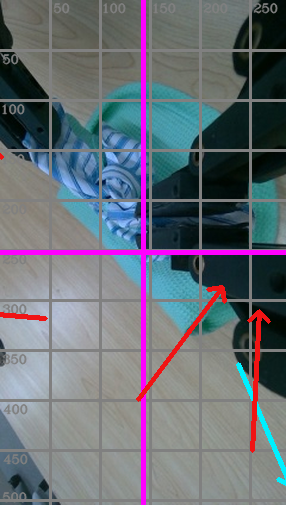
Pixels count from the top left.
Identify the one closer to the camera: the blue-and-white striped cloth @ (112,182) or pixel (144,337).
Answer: The blue-and-white striped cloth @ (112,182)
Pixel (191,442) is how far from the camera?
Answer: Approximately 20.8 centimeters
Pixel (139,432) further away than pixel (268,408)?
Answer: Yes
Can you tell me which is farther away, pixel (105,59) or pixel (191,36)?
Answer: Pixel (105,59)
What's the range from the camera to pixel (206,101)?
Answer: Approximately 16.7 centimeters
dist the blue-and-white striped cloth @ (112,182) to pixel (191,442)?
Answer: Approximately 21.1 centimeters
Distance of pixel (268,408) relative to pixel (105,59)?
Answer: Approximately 28.3 centimeters
